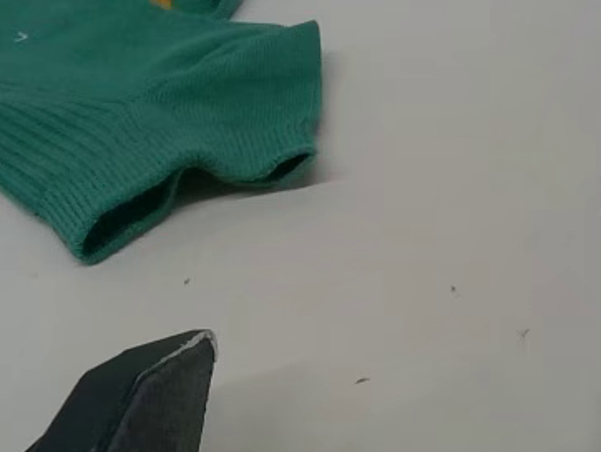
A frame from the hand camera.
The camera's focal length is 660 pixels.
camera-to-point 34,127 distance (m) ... 0.185
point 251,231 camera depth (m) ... 0.167
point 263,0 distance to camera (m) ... 0.271
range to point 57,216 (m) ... 0.163
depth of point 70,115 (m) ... 0.186
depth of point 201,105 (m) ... 0.186
